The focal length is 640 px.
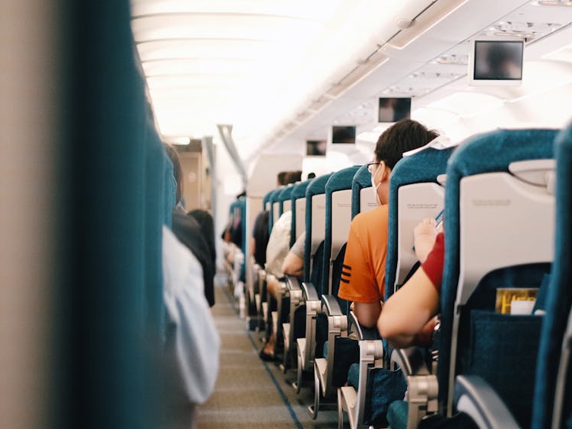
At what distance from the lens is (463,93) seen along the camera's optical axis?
14918 millimetres

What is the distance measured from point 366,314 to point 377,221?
486 mm

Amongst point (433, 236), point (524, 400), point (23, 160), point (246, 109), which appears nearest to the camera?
point (23, 160)

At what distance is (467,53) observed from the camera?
333 inches

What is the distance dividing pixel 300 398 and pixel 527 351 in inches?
136

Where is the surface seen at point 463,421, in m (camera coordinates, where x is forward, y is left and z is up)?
(1.91, -0.53, -0.61)

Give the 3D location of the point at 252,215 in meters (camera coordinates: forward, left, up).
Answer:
(9.38, 0.50, -0.02)

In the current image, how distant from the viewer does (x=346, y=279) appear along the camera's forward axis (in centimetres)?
312

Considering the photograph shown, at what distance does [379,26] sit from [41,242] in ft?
23.7

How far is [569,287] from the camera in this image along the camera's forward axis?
4.54 feet

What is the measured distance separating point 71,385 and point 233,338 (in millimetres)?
6922

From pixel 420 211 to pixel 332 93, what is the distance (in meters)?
9.15

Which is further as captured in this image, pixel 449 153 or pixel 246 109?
pixel 246 109

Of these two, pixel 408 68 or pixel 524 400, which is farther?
pixel 408 68

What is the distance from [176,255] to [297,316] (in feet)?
14.1

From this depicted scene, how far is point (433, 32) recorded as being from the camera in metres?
7.07

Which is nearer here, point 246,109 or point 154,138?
point 154,138

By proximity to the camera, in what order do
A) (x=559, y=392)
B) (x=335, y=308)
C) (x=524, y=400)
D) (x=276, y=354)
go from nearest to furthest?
1. (x=559, y=392)
2. (x=524, y=400)
3. (x=335, y=308)
4. (x=276, y=354)

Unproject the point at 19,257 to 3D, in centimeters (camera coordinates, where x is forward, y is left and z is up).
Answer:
(70, 29, -5)

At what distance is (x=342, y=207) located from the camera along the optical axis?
3923 mm

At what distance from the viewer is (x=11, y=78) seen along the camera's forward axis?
690 millimetres

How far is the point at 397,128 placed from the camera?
9.99 ft

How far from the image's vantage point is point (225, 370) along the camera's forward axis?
5.96 m
